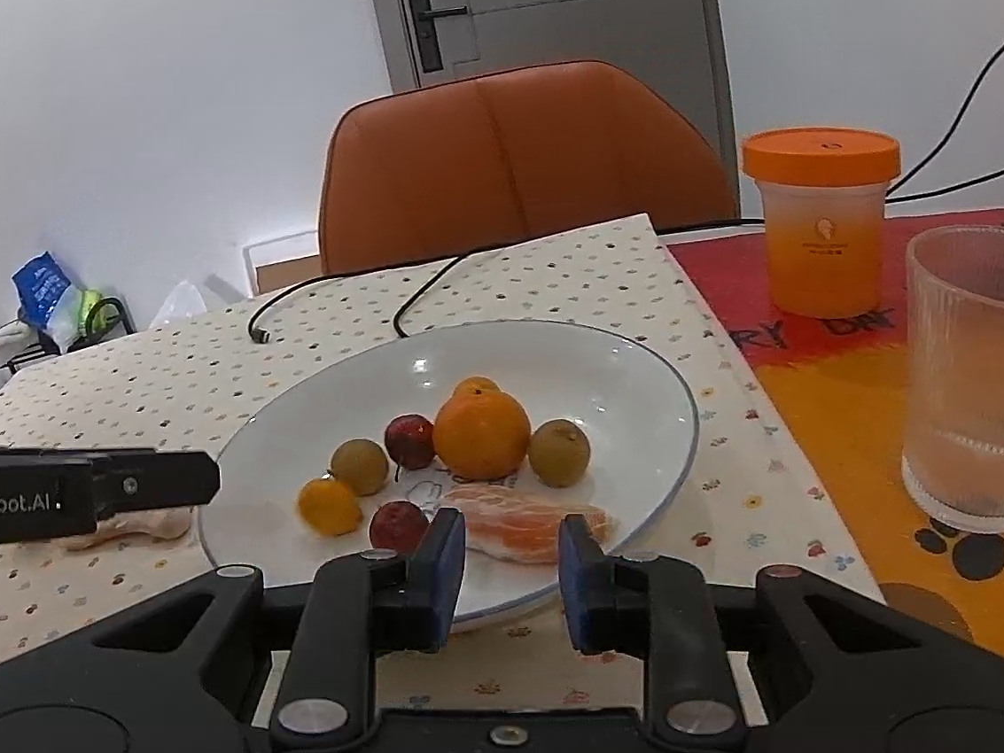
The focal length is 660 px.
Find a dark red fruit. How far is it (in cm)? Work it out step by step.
Location: (408, 445)
Edges: (408, 415), (408, 469)
Apparent span = 469 - 415 = 54 px
Actual span: about 2.5 cm
Depth = focal length * actual span / apparent span = 660 * 2.5 / 54 = 30.6 cm
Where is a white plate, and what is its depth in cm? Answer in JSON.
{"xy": [634, 408], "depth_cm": 28.5}
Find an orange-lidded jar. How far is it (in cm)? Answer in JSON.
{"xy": [822, 181], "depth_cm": 33.5}
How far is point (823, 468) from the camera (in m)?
0.264
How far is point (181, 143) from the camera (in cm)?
164.5
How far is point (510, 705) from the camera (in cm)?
19.0
